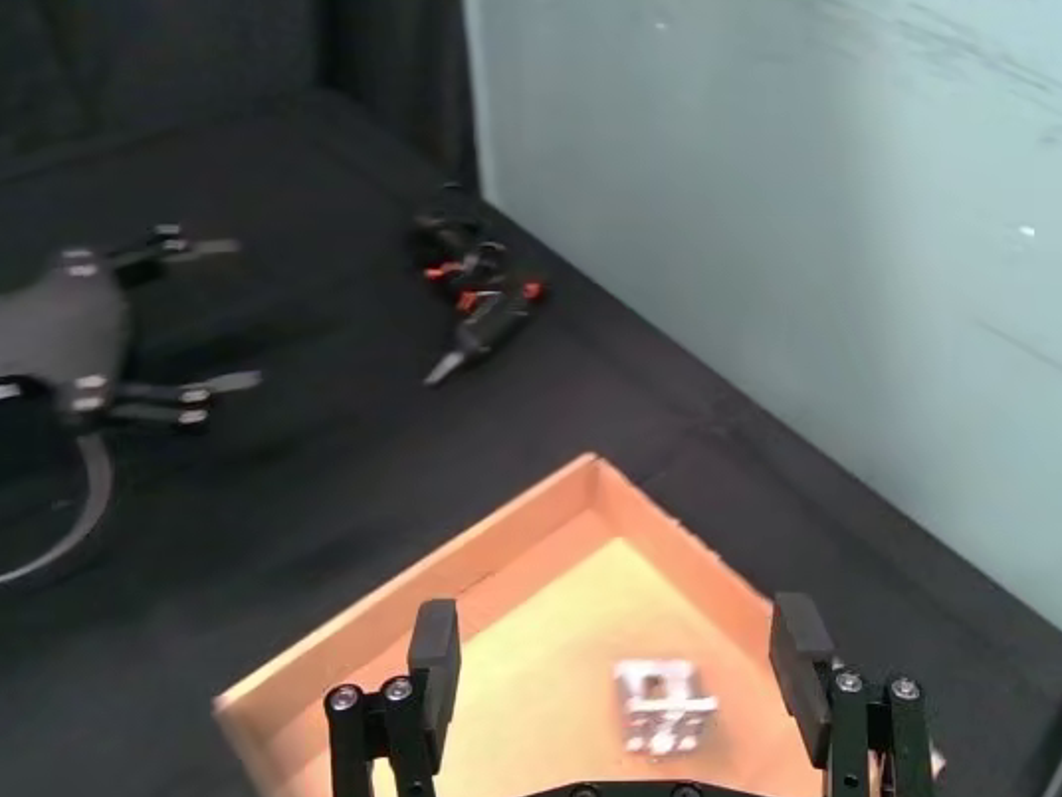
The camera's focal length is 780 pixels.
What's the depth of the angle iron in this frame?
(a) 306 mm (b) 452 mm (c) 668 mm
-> (a) 306 mm
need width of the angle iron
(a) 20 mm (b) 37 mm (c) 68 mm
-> (b) 37 mm
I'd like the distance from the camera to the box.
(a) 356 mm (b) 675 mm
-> (a) 356 mm
